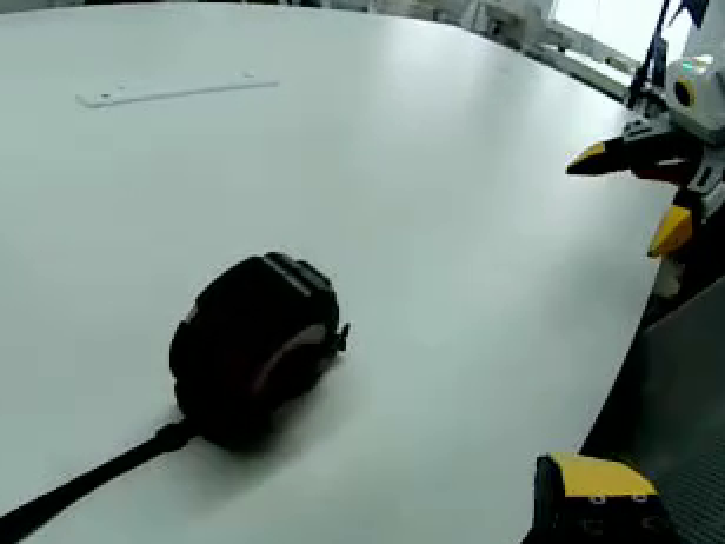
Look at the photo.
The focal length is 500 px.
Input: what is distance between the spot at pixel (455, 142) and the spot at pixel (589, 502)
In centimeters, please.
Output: ~65.3 centimeters.
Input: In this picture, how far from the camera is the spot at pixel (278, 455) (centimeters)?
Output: ~24.4 centimeters.
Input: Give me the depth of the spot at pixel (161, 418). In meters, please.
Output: ~0.238 meters.
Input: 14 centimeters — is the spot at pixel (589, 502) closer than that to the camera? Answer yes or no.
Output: Yes.
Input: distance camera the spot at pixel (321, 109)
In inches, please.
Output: ~25.5 inches.
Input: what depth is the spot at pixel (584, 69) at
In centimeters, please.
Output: ~295.7 centimeters.
